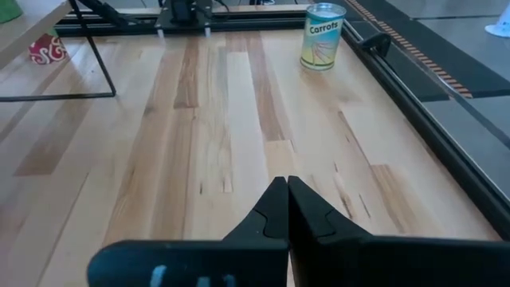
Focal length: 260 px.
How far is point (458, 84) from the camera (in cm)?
214.4
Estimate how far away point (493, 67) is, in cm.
235.1
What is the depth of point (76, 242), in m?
0.25
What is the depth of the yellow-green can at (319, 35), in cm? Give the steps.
Actual size ≈ 6.4 cm
Endpoints: (304, 34), (340, 38)
Size in the image = √((340 - 304)² + (38 - 34)²) = 36 px
Depth = focal length · actual size / size in the image = 260 · 6.4 / 36 = 46.2 cm
